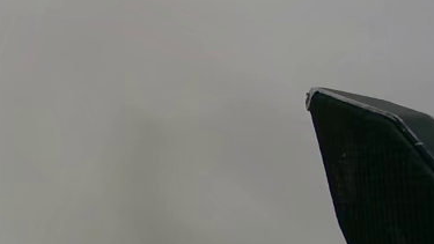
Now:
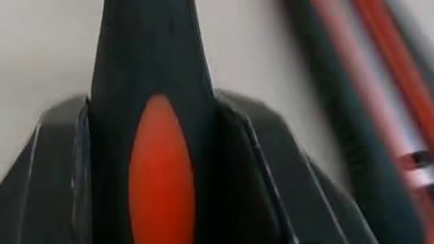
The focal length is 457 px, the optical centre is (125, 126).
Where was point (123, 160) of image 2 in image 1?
moved
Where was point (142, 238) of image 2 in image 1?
out of view
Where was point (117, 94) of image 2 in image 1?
moved
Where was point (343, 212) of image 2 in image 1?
on the gripper
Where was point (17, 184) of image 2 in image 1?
on the gripper
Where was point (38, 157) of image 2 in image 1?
on the gripper
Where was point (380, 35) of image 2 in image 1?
out of view
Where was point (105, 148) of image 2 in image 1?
moved
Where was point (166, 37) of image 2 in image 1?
moved
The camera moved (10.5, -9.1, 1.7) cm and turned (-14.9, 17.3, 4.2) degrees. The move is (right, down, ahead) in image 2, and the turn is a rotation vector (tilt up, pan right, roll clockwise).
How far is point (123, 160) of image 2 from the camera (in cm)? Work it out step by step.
In image 1: it moved, so can't triangulate
Depth ~ 7.4 cm
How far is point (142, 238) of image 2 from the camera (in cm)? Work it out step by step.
In image 1: out of view, so can't triangulate
Depth ~ 7.3 cm
